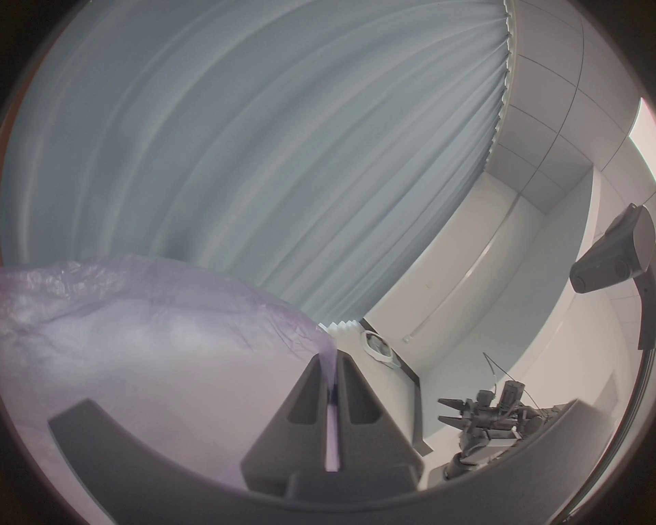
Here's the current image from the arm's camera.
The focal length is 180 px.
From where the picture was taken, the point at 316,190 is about 0.46 m away.
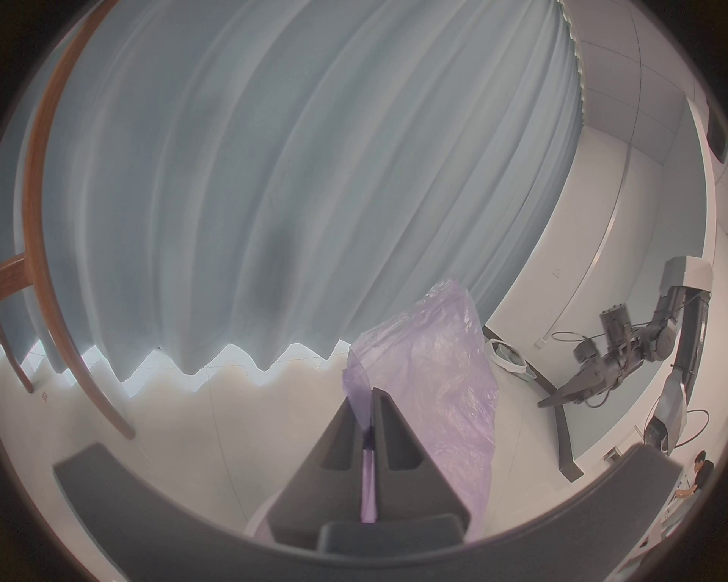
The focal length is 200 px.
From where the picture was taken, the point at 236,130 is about 0.18 m away.
